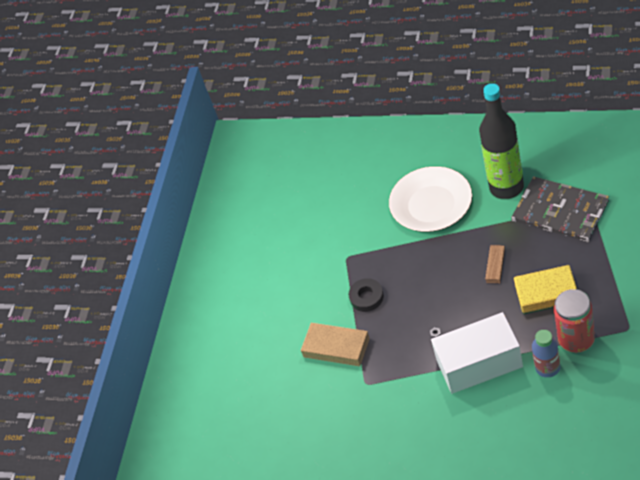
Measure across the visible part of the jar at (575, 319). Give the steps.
True size ≈ 6.9 cm
Edge pixels: (556, 322), (592, 318)
Size in pixels = sqrt((592 - 556)^2 + (322 - 318)^2) = 36 px
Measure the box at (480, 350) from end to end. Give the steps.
True size ≈ 15.3 cm
Edge pixels: (440, 366), (515, 338)
Size in pixels = sqrt((515 - 440)^2 + (366 - 338)^2) = 80 px
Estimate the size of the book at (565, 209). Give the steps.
True size ≈ 17.1 cm
Edge pixels: (522, 197), (599, 219)
Size in pixels = sqrt((599 - 522)^2 + (219 - 197)^2) = 80 px
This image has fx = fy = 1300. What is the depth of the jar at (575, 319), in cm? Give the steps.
Distance = focal length * true size / size in pixels = 1300 * 6.9 / 36 = 249.2 cm
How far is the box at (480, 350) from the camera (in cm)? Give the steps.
Distance = focal length * true size / size in pixels = 1300 * 15.3 / 80 = 248.6 cm
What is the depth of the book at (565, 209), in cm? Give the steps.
Distance = focal length * true size / size in pixels = 1300 * 17.1 / 80 = 277.9 cm
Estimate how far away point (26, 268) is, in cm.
388.2
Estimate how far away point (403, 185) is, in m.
2.859
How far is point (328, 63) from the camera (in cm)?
414.7
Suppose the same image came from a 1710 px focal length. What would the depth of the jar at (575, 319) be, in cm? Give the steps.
Distance = focal length * true size / size in pixels = 1710 * 6.9 / 36 = 327.8 cm
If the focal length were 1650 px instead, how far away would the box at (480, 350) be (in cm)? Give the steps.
Distance = focal length * true size / size in pixels = 1650 * 15.3 / 80 = 315.6 cm
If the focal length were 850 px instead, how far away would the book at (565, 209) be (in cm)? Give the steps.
Distance = focal length * true size / size in pixels = 850 * 17.1 / 80 = 181.7 cm
